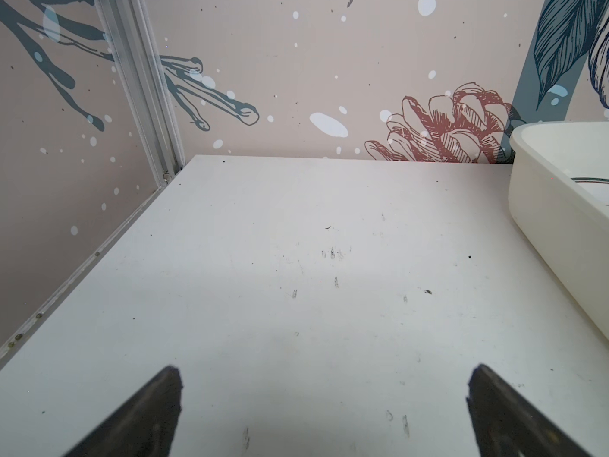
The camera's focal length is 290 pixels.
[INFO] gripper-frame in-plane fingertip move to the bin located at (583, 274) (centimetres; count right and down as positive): [20.9, 5.7]
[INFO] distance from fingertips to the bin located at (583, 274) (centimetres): 24.8
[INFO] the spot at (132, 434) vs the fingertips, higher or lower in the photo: lower
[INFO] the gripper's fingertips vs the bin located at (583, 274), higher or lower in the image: lower
